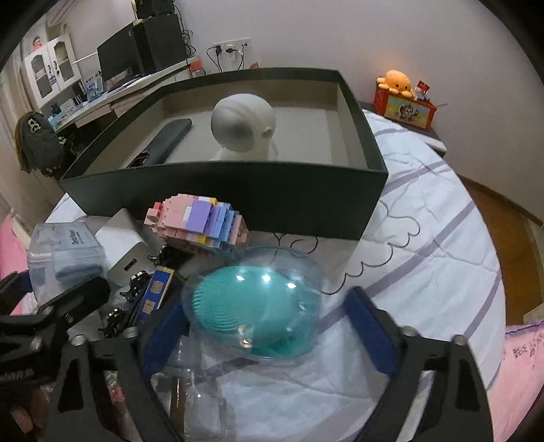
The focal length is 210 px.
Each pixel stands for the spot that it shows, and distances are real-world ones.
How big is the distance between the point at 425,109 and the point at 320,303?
1.20 m

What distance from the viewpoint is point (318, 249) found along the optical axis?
127 millimetres

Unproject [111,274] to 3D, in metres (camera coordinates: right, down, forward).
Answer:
(-0.108, 0.029, 0.113)

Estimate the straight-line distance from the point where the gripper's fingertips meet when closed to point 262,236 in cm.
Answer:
3.5

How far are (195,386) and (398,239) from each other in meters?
0.15

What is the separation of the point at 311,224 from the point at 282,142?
114 mm

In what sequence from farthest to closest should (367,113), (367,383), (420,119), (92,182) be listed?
1. (420,119)
2. (367,113)
3. (92,182)
4. (367,383)

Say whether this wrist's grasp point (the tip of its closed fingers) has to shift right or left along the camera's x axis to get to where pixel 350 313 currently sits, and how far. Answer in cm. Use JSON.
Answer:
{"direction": "right", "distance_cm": 4.2}

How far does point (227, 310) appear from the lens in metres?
0.09

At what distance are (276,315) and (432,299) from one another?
0.324ft

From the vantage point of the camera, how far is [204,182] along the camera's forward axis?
0.350ft

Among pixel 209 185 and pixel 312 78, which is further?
pixel 312 78

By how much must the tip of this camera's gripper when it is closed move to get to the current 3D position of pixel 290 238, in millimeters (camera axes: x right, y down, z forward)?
(13, -33, 5)

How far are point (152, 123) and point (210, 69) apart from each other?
46.61 inches

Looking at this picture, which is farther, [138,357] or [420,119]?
[420,119]

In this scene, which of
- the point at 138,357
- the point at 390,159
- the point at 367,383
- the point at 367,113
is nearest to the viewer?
the point at 138,357

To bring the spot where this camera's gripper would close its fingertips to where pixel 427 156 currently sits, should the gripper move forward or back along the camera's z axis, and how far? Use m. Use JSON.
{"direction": "forward", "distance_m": 0.043}

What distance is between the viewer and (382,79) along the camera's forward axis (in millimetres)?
737

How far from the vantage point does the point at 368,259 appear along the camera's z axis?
119mm

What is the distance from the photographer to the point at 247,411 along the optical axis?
0.251ft

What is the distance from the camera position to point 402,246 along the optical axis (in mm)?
120

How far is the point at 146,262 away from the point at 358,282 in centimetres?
14.2

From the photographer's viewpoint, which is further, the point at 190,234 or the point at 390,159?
the point at 390,159

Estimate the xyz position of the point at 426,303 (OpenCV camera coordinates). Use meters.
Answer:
(0.097, 0.043, 0.096)

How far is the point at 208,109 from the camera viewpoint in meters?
0.27

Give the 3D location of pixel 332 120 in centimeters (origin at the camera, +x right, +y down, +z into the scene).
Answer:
(7.9, -13.8, 22.1)

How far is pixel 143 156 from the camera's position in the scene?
187 mm
